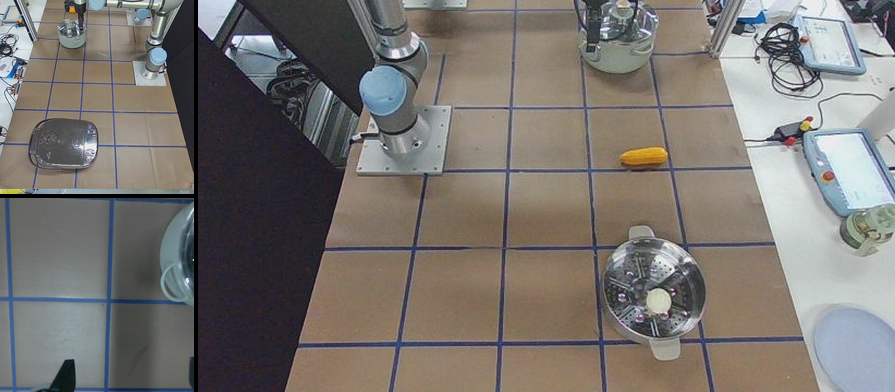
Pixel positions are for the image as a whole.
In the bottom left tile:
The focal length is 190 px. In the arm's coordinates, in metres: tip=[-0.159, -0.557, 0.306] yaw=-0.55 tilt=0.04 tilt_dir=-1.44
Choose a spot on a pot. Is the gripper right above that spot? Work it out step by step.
Pot: at (176, 246)
Where the gripper would land: (118, 301)
Gap right in the image ≈ 0.100 m
Gap up in the image ≈ 0.119 m
Image right, in the arm's axes = (cos(yaw), sin(yaw)) = (cos(-0.55), sin(-0.55)) = (0.853, -0.523)
Image up, in the arm's axes = (-sin(yaw), cos(yaw)) = (0.523, 0.853)
Move = gap right · image right + gap up · image up = 0.100 · (0.853, -0.523) + 0.119 · (0.523, 0.853) = (0.148, 0.049) m
Target = tip + move = (-0.159, -0.557) + (0.148, 0.049) = (-0.011, -0.508) m
Length of the move = √(0.148² + 0.049²) = 0.156 m
Lined up (within 0.02 m)? 0.156 ≥ 0.02, so no
